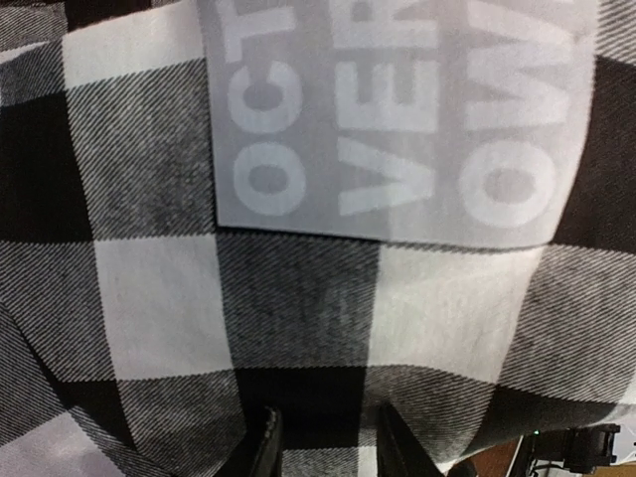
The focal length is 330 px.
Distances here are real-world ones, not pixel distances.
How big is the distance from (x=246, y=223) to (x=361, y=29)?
0.054 m

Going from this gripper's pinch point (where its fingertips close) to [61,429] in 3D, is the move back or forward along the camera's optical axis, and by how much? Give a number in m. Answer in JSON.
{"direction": "back", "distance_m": 0.022}

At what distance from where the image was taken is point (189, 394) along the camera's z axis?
89mm

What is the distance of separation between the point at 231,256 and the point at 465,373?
0.248 ft

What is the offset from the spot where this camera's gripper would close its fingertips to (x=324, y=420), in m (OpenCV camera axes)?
(-0.002, 0.000, 0.000)

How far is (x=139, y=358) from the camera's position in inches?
3.33

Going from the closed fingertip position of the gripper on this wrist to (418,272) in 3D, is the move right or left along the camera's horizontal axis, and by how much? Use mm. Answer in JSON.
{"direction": "right", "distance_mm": 23}

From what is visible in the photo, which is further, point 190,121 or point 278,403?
point 278,403

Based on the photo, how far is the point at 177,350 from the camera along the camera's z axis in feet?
0.283

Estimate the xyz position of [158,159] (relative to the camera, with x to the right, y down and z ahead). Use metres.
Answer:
(-0.041, -0.022, 0.073)

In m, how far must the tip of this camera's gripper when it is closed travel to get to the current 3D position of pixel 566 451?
0.530

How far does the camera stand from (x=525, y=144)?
0.074m

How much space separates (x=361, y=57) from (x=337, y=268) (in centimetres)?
5.2

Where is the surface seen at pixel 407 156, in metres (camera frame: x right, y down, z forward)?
(0.019, -0.022, 0.076)

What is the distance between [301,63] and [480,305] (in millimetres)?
78

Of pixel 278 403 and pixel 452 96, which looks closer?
pixel 452 96

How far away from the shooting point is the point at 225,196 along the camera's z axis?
7.8 centimetres

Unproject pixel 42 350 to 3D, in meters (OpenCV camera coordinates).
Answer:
(-0.086, 0.031, 0.072)

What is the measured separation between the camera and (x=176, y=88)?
68 mm

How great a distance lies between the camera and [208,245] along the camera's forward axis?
0.081m

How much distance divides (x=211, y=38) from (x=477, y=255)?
0.285ft

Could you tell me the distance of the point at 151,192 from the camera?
0.249 ft

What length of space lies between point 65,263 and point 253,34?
8.2cm

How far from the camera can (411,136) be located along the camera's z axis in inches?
2.93

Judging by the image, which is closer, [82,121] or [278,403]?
[82,121]
